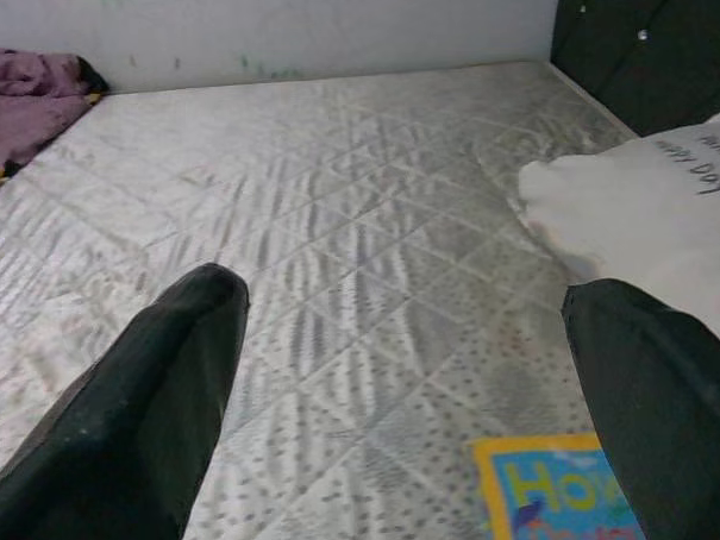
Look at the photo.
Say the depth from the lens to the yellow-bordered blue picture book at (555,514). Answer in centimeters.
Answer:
~41.7 cm
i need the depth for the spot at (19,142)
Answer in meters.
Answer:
~1.083 m
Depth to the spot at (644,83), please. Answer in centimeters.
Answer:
~91.3 cm
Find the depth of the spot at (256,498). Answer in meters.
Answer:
~0.446 m
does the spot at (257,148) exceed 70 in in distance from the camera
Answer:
no
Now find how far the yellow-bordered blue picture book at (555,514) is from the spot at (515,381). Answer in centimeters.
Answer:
~14.4 cm
